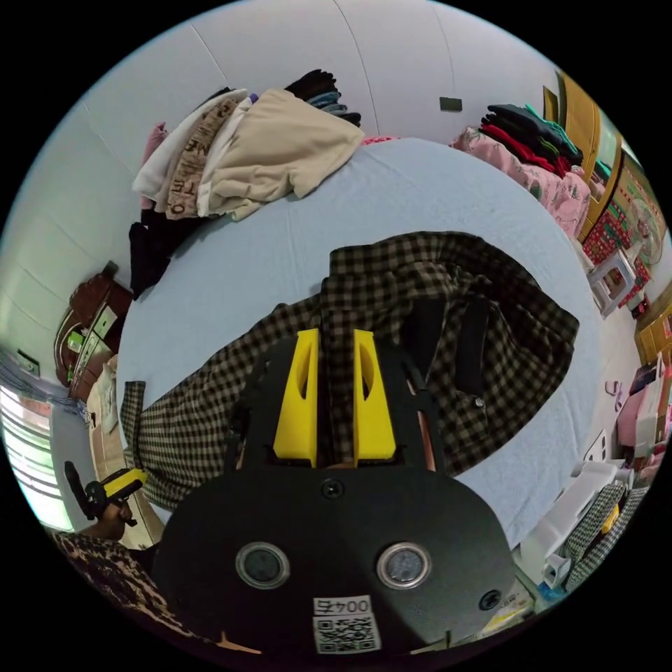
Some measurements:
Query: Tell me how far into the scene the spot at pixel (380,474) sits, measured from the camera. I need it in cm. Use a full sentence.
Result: In camera coordinates, the spot at pixel (380,474) has a depth of 4.8 centimeters.
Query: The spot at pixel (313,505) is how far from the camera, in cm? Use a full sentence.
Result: In camera coordinates, the spot at pixel (313,505) has a depth of 4.1 centimeters.
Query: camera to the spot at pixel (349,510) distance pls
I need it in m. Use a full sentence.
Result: From the lens, the spot at pixel (349,510) is about 0.040 meters away.
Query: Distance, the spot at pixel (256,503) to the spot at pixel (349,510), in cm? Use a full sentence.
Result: The vector from the spot at pixel (256,503) to the spot at pixel (349,510) has a length of 2.6 centimeters.
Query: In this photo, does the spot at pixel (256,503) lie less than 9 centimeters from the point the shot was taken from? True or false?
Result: true
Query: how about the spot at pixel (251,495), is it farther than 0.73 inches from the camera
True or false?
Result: true
